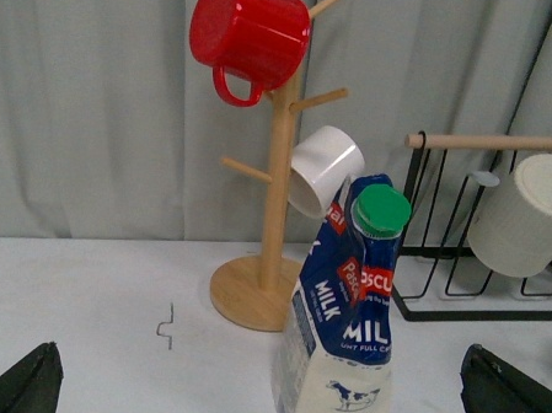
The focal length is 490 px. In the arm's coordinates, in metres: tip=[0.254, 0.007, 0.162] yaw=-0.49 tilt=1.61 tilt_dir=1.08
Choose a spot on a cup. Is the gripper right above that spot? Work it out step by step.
Cup: at (250, 31)
Where the gripper would land: below the picture
Error right in the picture ~ 0.021 m
Error up in the picture ~ 0.300 m
Picture right, in the arm's axes = (cos(yaw), sin(yaw)) = (cos(-0.49), sin(-0.49)) = (0.882, -0.471)
Picture up, in the arm's axes = (-sin(yaw), cos(yaw)) = (0.471, 0.882)
Move = error right * picture right + error up * picture up = 0.021 * (0.882, -0.471) + 0.300 * (0.471, 0.882) = (0.160, 0.255) m
Goal = tip + move = (0.254, 0.007) + (0.160, 0.255) = (0.414, 0.262) m
Distance to move = sqrt(0.160**2 + 0.255**2) = 0.301 m
Lined up (within 0.02 m)? 0.301 >= 0.02, so no
